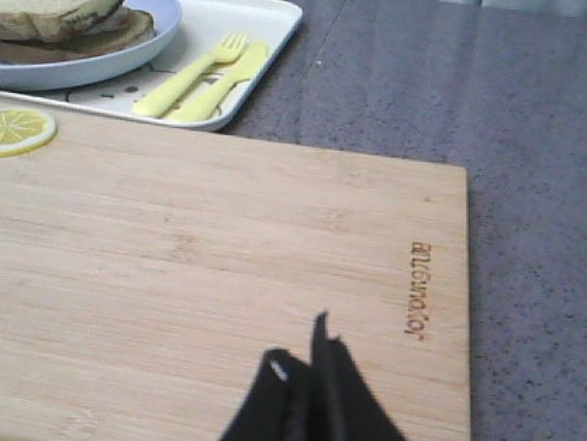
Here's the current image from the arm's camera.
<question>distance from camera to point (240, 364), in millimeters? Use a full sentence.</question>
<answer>In this image, the depth of point (240, 364) is roughly 289mm.</answer>
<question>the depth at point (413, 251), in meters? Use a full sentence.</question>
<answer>The camera sees point (413, 251) at a depth of 0.356m.</answer>
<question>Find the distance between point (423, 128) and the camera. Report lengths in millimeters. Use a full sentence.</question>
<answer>The camera sees point (423, 128) at a depth of 503mm.</answer>
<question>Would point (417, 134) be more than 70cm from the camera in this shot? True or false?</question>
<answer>False.</answer>
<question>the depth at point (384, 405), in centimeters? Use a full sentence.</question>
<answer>From the lens, point (384, 405) is about 27.6cm away.</answer>
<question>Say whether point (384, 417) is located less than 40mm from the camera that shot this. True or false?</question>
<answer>False.</answer>
